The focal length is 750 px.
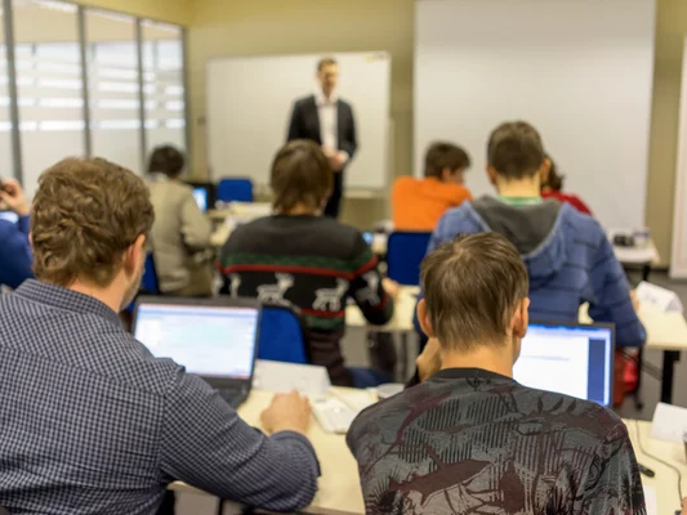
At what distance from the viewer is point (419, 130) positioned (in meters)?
7.07

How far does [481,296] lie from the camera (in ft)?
3.97

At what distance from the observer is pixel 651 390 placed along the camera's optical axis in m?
4.14

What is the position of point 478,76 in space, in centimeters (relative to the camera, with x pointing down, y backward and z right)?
(-165, -687, 123)

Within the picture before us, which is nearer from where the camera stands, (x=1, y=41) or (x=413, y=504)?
(x=413, y=504)

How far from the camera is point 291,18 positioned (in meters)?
7.85

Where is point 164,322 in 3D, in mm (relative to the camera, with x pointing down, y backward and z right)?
(189, -2194, -521)

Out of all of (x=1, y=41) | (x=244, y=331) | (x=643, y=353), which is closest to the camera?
(x=244, y=331)

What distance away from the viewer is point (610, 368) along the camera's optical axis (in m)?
1.89

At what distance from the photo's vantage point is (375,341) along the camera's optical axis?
391 cm

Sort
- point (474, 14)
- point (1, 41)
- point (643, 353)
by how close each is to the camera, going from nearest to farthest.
1. point (643, 353)
2. point (1, 41)
3. point (474, 14)

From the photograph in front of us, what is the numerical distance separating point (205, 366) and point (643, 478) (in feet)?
3.91

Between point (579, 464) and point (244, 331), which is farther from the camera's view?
point (244, 331)

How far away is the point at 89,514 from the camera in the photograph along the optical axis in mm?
1205

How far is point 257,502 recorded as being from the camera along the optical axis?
1.39 metres

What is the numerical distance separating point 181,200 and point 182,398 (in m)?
3.22

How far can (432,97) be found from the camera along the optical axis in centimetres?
700

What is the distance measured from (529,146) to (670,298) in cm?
114

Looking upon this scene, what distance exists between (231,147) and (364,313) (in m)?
5.46

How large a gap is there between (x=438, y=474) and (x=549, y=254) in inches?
51.3

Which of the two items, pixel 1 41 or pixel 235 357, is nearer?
pixel 235 357

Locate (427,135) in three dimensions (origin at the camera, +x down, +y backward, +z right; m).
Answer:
(-1.14, -7.06, 0.78)

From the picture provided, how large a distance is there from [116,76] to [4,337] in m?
6.41
